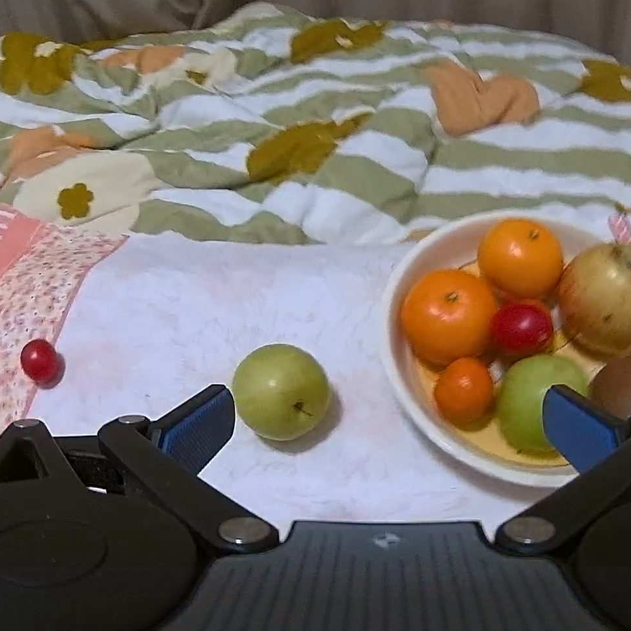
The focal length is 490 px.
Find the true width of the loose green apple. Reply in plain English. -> Close to 5.5 cm.
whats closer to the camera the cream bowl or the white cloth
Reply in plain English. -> The cream bowl, it seems.
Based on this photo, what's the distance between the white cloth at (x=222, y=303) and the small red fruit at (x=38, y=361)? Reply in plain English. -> roughly 14.9 cm
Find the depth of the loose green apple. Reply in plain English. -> I'd estimate 24.5 cm.
